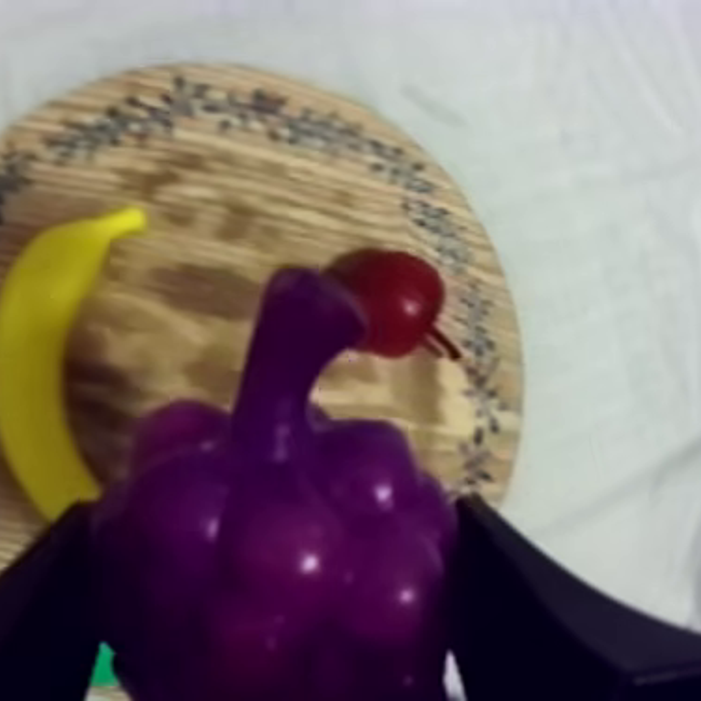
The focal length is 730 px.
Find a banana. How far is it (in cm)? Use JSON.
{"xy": [53, 276], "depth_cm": 30.2}
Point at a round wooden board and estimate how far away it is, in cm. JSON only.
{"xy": [274, 178], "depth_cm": 34.3}
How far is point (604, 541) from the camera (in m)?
0.408
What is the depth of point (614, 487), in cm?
40.6
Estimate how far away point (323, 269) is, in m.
0.357
